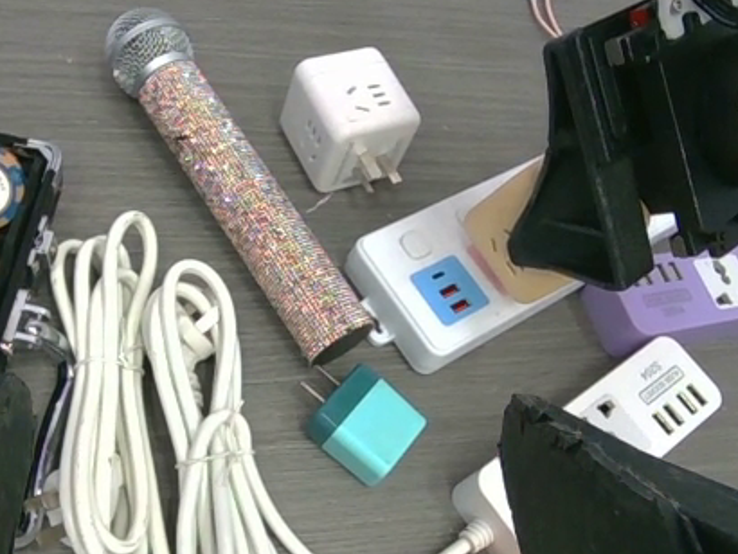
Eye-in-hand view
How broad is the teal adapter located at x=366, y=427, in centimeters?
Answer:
approx. 4.4 centimeters
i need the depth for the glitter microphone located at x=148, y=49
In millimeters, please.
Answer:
approx. 430 millimeters
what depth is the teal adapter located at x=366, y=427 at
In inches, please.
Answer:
approx. 14.6 inches
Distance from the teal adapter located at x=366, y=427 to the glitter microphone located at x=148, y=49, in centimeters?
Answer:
approx. 23.9 centimeters
